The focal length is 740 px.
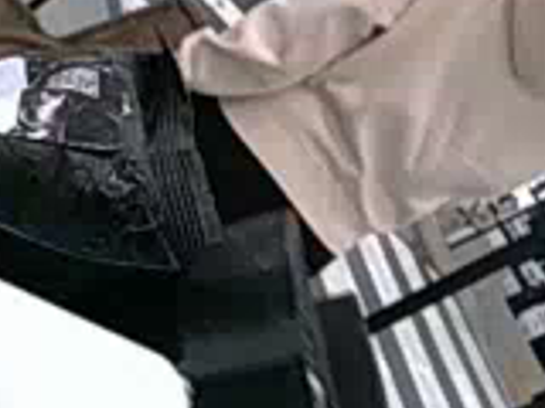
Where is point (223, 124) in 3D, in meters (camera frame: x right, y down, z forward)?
(-0.077, -0.122, 1.112)

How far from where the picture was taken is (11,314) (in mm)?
616

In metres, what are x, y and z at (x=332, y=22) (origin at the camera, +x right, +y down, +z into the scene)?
(0.078, -0.244, 0.982)

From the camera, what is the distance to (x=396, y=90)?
3.359 feet

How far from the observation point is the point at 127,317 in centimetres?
116.9

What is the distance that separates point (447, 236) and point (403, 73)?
5084 millimetres

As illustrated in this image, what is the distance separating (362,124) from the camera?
3.469 ft

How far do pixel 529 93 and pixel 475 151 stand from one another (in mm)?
109

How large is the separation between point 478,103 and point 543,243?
37.11 inches

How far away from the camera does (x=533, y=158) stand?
1.075 metres

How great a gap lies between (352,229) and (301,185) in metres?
0.108

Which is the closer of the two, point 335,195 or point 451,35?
point 451,35

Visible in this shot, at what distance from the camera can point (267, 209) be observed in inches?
44.07

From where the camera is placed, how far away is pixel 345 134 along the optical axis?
3.524ft

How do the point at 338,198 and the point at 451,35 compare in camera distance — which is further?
the point at 338,198

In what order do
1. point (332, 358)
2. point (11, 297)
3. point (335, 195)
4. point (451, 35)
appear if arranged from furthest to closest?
point (335, 195)
point (451, 35)
point (11, 297)
point (332, 358)

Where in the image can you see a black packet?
(66,181)

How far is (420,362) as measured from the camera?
15.322 ft
